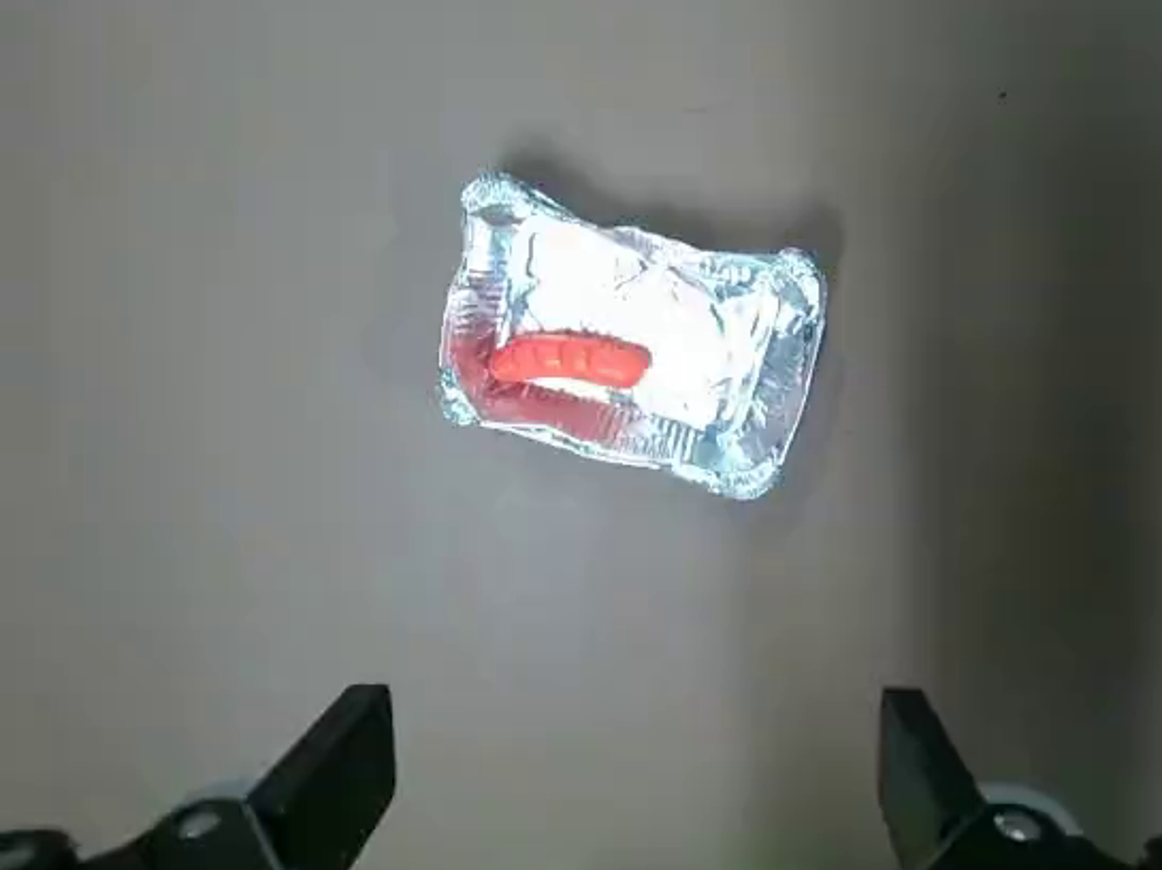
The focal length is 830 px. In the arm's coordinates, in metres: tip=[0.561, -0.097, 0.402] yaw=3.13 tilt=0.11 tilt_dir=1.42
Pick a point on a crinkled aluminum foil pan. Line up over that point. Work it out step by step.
Crinkled aluminum foil pan: pixel (704, 410)
Spot straight below the gripper: (692, 367)
Offset right in the image ≈ 0.007 m
Offset up in the image ≈ -0.028 m
Image right, in the arm's axes = (cos(yaw), sin(yaw)) = (cos(3.13), sin(3.13)) = (-1.000, 0.012)
Image up, in the arm's axes = (-sin(yaw), cos(yaw)) = (-0.012, -1.000)
Move = offset right × image right + offset up × image up = 0.007 × (-1.000, 0.012) + (-0.028) × (-0.012, -1.000) = (-0.007, 0.028) m
New position = tip + move = (0.561, -0.097) + (-0.007, 0.028) = (0.554, -0.069) m
Length of the move = √((-0.007)² + 0.028²) = 0.029 m
Already lined up (within 0.02 m)? 0.029 ≥ 0.02, so no
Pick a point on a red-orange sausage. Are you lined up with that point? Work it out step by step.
Red-orange sausage: pixel (566, 359)
Spot straight below the gripper: (692, 367)
Offset right in the image ≈ -0.081 m
Offset up in the image ≈ 0.006 m
Image right, in the arm's axes = (cos(yaw), sin(yaw)) = (cos(3.13), sin(3.13)) = (-1.000, 0.012)
Image up, in the arm's axes = (-sin(yaw), cos(yaw)) = (-0.012, -1.000)
Move = offset right × image right + offset up × image up = -0.081 × (-1.000, 0.012) + 0.006 × (-0.012, -1.000) = (0.081, -0.007) m
New position = tip + move = (0.561, -0.097) + (0.081, -0.007) = (0.642, -0.104) m
Length of the move = √(0.081² + (-0.007)²) = 0.081 m
Lined up (within 0.02 m)? 0.081 ≥ 0.02, so no
